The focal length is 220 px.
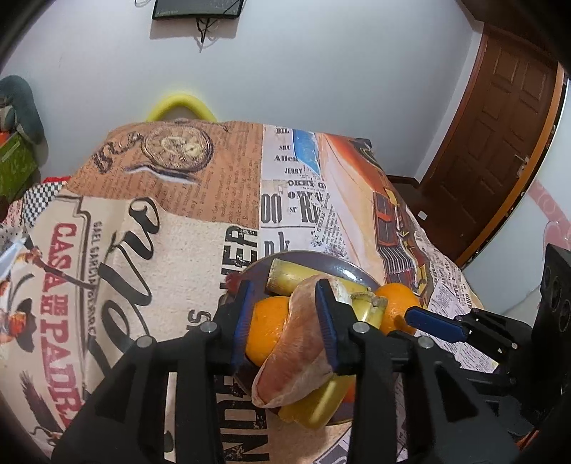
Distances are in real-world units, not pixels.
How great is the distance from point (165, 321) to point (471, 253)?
141.4 centimetres

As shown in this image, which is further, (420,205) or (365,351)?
(420,205)

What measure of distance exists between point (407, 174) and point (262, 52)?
1.726 meters

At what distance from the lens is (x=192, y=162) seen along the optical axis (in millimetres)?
322

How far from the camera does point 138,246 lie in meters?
0.193

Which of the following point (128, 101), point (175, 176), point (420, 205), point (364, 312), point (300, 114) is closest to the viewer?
point (364, 312)

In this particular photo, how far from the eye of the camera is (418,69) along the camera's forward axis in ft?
3.415

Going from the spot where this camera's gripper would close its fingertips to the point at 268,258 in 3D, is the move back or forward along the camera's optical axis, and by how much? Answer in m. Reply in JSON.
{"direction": "forward", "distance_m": 0.107}

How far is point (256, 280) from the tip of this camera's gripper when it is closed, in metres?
0.089

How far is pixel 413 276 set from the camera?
27.4 cm

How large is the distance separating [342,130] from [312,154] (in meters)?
1.081

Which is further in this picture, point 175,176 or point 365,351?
point 175,176

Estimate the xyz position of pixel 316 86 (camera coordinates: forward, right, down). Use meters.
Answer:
(1.032, 0.168, -0.799)

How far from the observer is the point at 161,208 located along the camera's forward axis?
0.245m

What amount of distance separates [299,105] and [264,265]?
3.755 feet

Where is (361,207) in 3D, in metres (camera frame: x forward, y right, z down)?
(0.344, 0.123, -0.037)

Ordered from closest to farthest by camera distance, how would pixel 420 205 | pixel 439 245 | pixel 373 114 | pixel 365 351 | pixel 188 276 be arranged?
pixel 365 351, pixel 188 276, pixel 373 114, pixel 439 245, pixel 420 205

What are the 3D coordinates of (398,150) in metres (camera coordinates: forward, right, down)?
(1.595, 0.946, -0.675)

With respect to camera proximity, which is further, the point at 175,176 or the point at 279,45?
the point at 279,45

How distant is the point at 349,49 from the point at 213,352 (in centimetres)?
139.0

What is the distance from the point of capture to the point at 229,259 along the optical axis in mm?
242

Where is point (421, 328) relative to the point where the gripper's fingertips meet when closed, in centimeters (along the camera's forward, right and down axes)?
(1.0, 11.0, 4.5)

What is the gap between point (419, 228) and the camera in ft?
1.294

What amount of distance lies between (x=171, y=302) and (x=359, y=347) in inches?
7.24

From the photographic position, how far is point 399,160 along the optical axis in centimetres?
169.8

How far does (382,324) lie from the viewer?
17.3 centimetres

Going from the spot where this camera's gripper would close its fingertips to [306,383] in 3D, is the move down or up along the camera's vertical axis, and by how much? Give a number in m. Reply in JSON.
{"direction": "down", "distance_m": 0.050}
